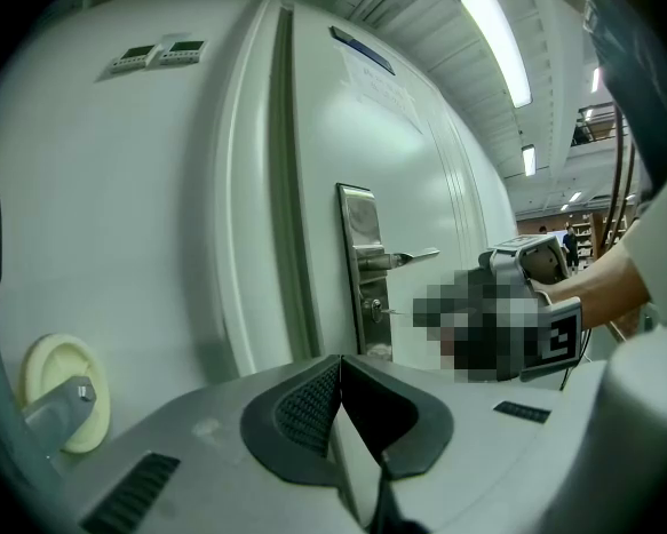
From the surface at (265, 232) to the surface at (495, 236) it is 124 centimeters.
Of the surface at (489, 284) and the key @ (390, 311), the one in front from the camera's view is the surface at (489, 284).
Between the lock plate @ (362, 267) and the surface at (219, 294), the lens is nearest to the surface at (219, 294).
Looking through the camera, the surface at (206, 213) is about 17 centimeters away.
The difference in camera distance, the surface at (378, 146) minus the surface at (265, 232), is 11 centimeters.
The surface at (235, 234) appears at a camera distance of 18 centimeters.
